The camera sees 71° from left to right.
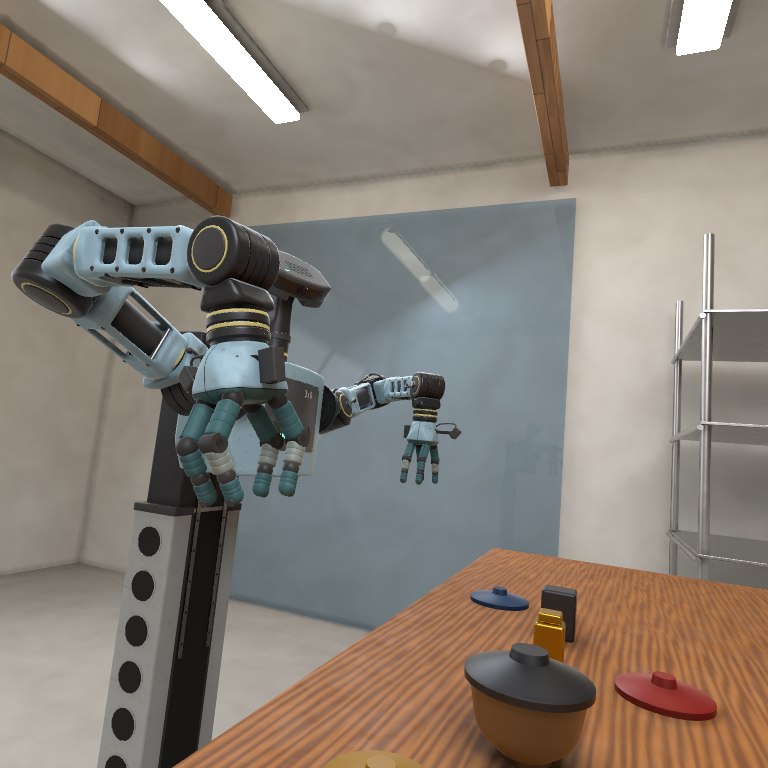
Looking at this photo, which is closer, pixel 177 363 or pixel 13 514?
pixel 177 363

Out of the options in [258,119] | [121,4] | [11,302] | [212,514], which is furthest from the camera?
[11,302]

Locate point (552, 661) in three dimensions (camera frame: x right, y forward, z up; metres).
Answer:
(0.153, 0.491, -0.252)

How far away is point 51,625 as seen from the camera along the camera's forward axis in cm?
282.7

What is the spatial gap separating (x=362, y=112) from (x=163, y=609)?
2.775 meters

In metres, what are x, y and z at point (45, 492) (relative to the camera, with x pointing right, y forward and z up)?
(-2.436, 3.901, -0.781)

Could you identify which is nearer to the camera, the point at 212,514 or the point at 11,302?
the point at 212,514

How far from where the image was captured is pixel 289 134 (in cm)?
328.0

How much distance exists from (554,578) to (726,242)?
2.423m

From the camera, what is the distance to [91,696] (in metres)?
2.127

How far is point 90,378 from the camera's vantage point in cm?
420.5

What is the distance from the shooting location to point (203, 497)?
0.483 metres

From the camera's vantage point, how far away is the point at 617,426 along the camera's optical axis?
2899 millimetres

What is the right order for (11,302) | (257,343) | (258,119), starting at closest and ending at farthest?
(257,343)
(258,119)
(11,302)

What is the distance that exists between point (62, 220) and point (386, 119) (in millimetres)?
2534

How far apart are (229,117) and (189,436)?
3.213 m

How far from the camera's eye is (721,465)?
2.696 meters

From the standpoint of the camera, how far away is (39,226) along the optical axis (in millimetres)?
3785

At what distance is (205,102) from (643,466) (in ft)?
10.181

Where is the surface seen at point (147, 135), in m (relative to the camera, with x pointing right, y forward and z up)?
(-1.446, 3.313, 1.519)

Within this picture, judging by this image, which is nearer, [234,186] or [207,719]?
[207,719]

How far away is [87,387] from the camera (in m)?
4.183

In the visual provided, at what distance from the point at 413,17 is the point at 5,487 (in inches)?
147.16
